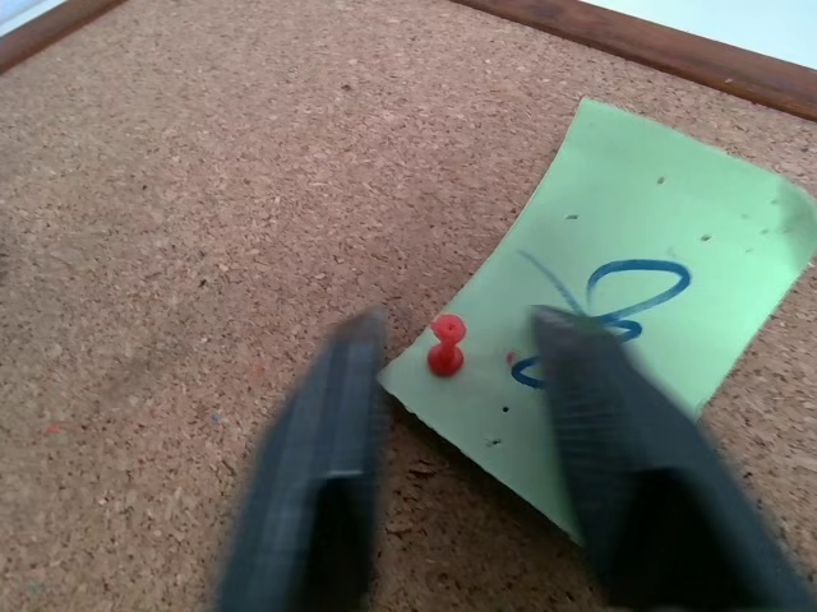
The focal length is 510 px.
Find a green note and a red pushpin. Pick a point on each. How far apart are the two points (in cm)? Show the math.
Green note: pixel (651, 232), depth ~ 11.4 cm
Red pushpin: pixel (447, 357), depth ~ 10.0 cm
Gap across the image ~ 5.5 cm
Depth gap = 11.4 - 10.0 = 1.4 cm
Distance = sqrt(gap across the image**2 + depth gap**2) = sqrt(5.5**2 + 1.4**2) = 5.7 cm
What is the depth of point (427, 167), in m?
0.13
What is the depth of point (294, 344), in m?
0.11
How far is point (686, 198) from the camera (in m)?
0.12
